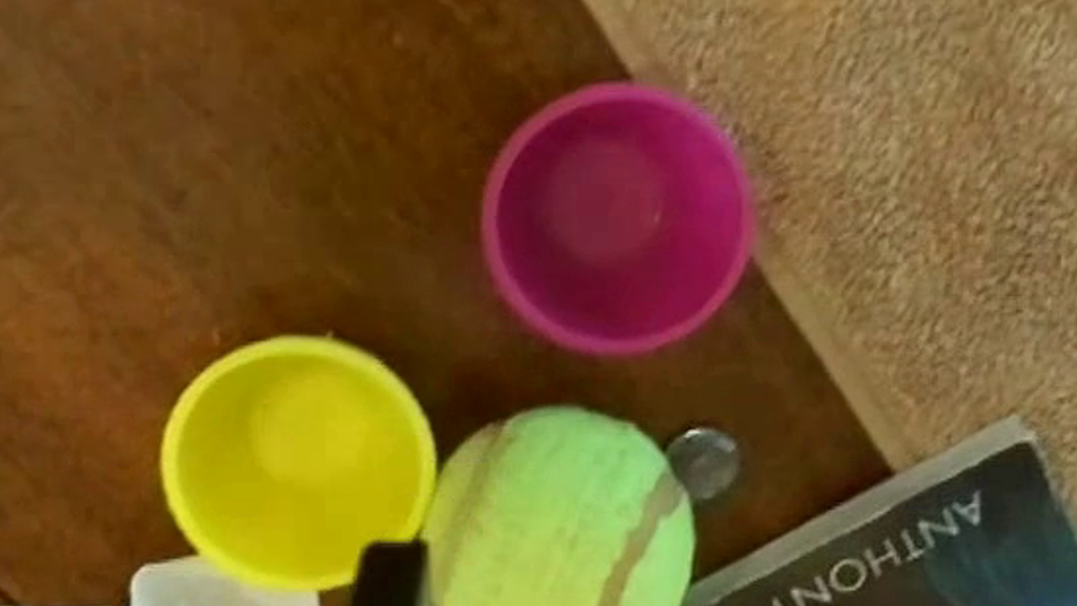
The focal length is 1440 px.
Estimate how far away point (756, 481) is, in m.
0.37
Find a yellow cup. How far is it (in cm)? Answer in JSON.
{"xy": [297, 440], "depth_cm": 34.7}
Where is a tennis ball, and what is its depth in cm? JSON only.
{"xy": [558, 532], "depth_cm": 30.4}
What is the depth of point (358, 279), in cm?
34.1
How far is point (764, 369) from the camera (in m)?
0.36
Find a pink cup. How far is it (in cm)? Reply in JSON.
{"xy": [618, 199], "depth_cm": 34.0}
